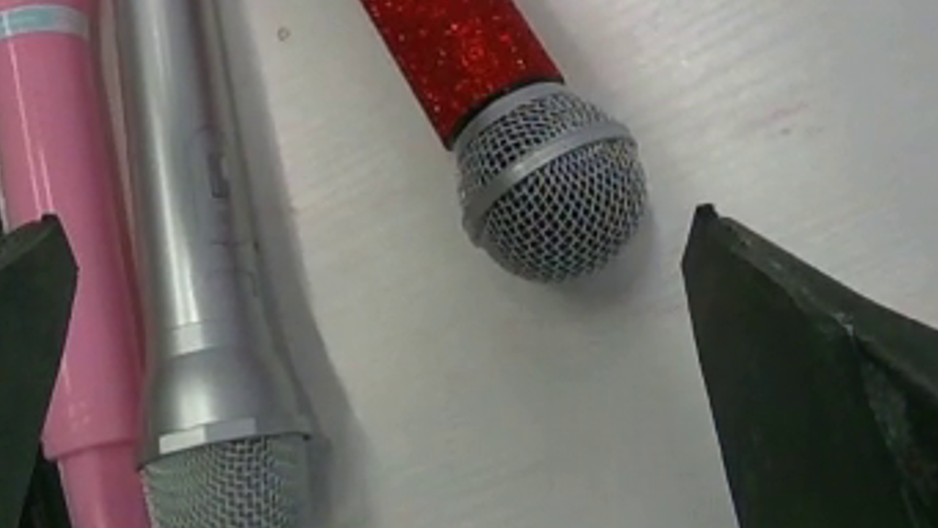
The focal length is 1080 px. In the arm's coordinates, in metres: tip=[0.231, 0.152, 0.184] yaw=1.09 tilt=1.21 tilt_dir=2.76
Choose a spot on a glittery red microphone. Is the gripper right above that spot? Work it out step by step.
Glittery red microphone: at (551, 166)
Where the gripper would land: (559, 361)
Offset right in the picture ≈ 0.008 m
Offset up in the picture ≈ 0.044 m
Picture right, in the arm's axes = (cos(yaw), sin(yaw)) = (cos(1.09), sin(1.09)) = (0.462, 0.887)
Picture up, in the arm's axes = (-sin(yaw), cos(yaw)) = (-0.887, 0.462)
Move = offset right × picture right + offset up × picture up = 0.008 × (0.462, 0.887) + 0.044 × (-0.887, 0.462) = (-0.035, 0.027) m
Target = tip + move = (0.231, 0.152) + (-0.035, 0.027) = (0.196, 0.179) m
Length of the move = √((-0.035)² + 0.027²) = 0.044 m
Lined up (within 0.02 m)? 0.044 ≥ 0.02, so no
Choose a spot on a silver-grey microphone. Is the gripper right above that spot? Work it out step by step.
Silver-grey microphone: at (226, 427)
Where the gripper would land: (559, 361)
Offset right in the picture ≈ -0.082 m
Offset up in the picture ≈ -0.018 m
Picture right, in the arm's axes = (cos(yaw), sin(yaw)) = (cos(1.09), sin(1.09)) = (0.462, 0.887)
Picture up, in the arm's axes = (-sin(yaw), cos(yaw)) = (-0.887, 0.462)
Move = offset right × picture right + offset up × picture up = -0.082 × (0.462, 0.887) + (-0.018) × (-0.887, 0.462) = (-0.022, -0.081) m
Target = tip + move = (0.231, 0.152) + (-0.022, -0.081) = (0.209, 0.071) m
Length of the move = √((-0.022)² + (-0.081)²) = 0.084 m
Lined up (within 0.02 m)? 0.084 ≥ 0.02, so no
